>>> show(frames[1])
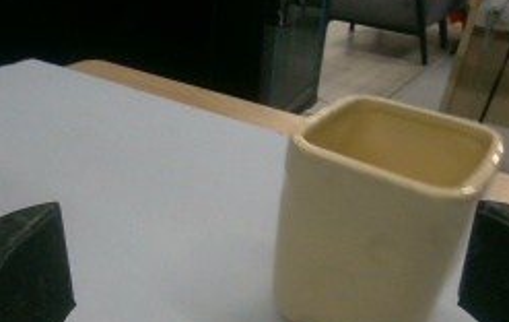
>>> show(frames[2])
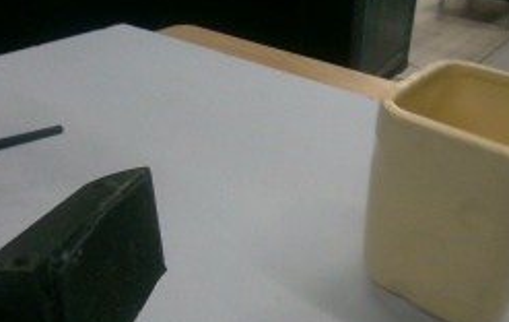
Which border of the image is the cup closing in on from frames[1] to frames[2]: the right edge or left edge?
right edge

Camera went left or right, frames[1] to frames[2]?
left

